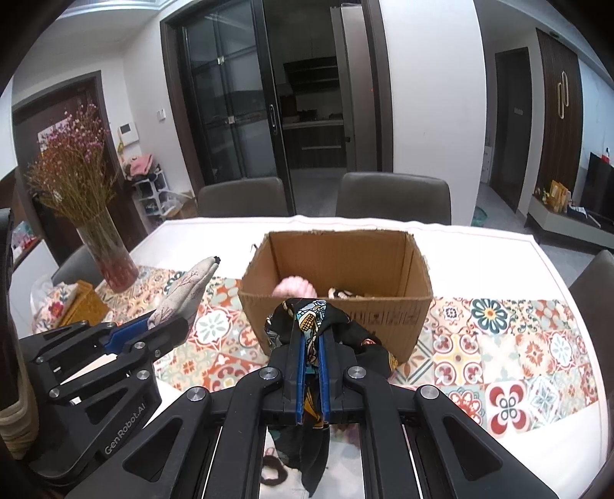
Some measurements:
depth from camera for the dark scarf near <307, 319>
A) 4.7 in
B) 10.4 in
A
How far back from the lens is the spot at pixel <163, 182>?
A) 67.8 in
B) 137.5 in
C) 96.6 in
A
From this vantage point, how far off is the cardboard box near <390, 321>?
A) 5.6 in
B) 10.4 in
B
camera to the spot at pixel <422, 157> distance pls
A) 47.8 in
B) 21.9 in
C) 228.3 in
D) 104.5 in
A
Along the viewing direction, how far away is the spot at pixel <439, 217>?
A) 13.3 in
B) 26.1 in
B
